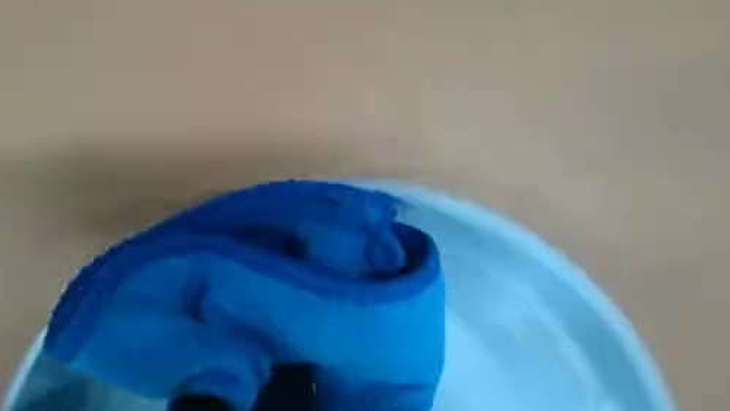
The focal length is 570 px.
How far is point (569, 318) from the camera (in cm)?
16.2
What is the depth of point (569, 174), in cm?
17.8
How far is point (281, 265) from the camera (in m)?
0.140
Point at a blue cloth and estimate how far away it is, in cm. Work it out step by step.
Position in the image: (269, 274)
Edges: (231, 404), (298, 181)
Size in pixels = sqrt((298 - 231)^2 + (404 - 181)^2) = 233 px
True size: about 6.0 cm
Distance from the camera = focal length * true size / size in pixels = 570 * 6.0 / 233 = 14.7 cm
